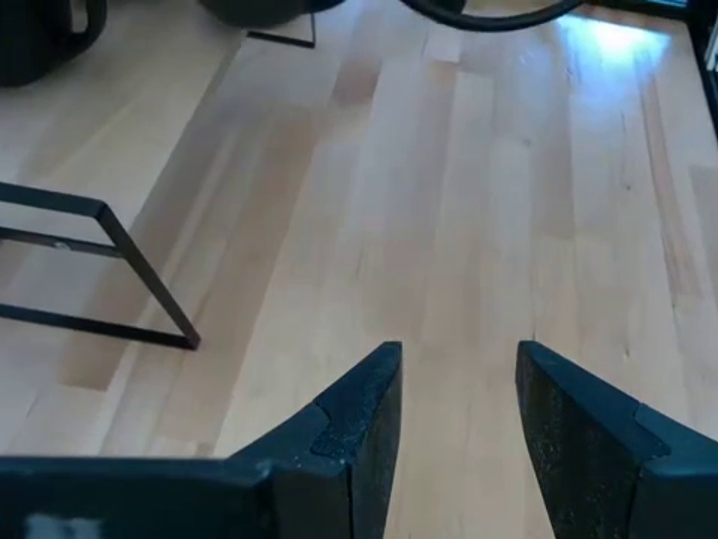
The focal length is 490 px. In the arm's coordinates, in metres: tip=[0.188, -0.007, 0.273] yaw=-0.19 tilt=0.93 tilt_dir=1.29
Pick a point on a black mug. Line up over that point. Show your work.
Black mug: at (0, 39)
Going straight down, the gripper lands at: (380, 514)
Offset right in the picture ≈ -0.241 m
Offset up in the picture ≈ 0.222 m
Picture right, in the arm's axes = (cos(yaw), sin(yaw)) = (cos(-0.19), sin(-0.19)) = (0.982, -0.189)
Picture up, in the arm's axes = (-sin(yaw), cos(yaw)) = (0.189, 0.982)
Move = offset right × picture right + offset up × picture up = -0.241 × (0.982, -0.189) + 0.222 × (0.189, 0.982) = (-0.195, 0.264) m
Target = tip + move = (0.188, -0.007) + (-0.195, 0.264) = (-0.007, 0.257) m
Length of the move = √((-0.195)² + 0.264²) = 0.328 m
Lined up before the move (within 0.02 m)? 0.328 ≥ 0.02, so no
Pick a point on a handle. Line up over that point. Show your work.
Handle: at (81, 39)
Going straight down, the gripper lands at: (380, 514)
Offset right in the picture ≈ -0.212 m
Offset up in the picture ≈ 0.248 m
Picture right, in the arm's axes = (cos(yaw), sin(yaw)) = (cos(-0.19), sin(-0.19)) = (0.982, -0.189)
Picture up, in the arm's axes = (-sin(yaw), cos(yaw)) = (0.189, 0.982)
Move = offset right × picture right + offset up × picture up = -0.212 × (0.982, -0.189) + 0.248 × (0.189, 0.982) = (-0.161, 0.284) m
Target = tip + move = (0.188, -0.007) + (-0.161, 0.284) = (0.027, 0.277) m
Length of the move = √((-0.161)² + 0.284²) = 0.326 m
Lined up before the move (within 0.02 m)? 0.326 ≥ 0.02, so no
